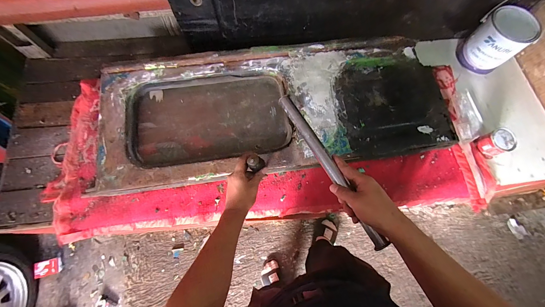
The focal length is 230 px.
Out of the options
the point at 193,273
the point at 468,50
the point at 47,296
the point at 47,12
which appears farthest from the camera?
the point at 47,296

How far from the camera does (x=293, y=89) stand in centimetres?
70.0

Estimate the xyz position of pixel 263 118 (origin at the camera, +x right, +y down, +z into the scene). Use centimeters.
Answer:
(-2.7, -10.4, 69.1)

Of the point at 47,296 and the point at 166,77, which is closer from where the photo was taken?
the point at 166,77

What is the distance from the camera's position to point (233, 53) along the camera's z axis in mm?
715

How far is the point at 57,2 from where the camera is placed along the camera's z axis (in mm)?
636

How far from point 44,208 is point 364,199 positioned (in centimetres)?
83.2

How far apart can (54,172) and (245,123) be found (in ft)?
1.867

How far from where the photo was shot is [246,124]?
684 millimetres

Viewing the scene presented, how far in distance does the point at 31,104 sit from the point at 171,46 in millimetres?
473

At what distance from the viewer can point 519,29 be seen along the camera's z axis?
70.7cm

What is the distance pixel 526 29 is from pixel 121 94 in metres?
1.208

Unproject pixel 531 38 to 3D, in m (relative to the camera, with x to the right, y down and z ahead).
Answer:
(0.772, -0.341, 0.696)

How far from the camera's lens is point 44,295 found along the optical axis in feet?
3.947

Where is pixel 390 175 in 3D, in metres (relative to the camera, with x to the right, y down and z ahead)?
(0.347, 0.066, 0.690)

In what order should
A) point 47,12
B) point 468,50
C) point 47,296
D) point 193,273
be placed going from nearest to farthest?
point 193,273 → point 47,12 → point 468,50 → point 47,296

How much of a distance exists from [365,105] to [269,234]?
2.847 feet

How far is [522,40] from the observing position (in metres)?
0.692

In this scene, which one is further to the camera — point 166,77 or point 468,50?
point 468,50

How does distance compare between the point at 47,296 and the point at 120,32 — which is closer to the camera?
the point at 120,32

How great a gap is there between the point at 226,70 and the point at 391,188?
602 mm

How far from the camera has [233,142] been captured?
66.4 centimetres

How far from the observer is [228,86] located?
710 millimetres
